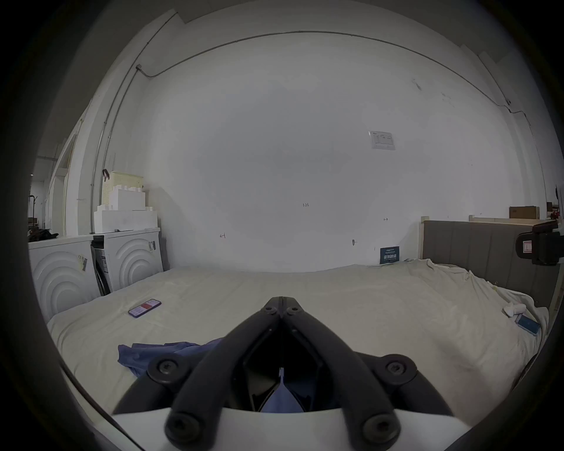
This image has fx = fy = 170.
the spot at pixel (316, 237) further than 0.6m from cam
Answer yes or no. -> yes
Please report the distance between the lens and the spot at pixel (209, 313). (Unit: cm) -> Around 56.4cm.
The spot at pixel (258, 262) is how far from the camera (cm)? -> The spot at pixel (258, 262) sits about 122.4cm away.
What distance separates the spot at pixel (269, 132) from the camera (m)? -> It's 1.170m away.
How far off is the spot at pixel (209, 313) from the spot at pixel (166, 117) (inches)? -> ~76.4in
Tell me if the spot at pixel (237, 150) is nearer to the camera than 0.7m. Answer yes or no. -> no
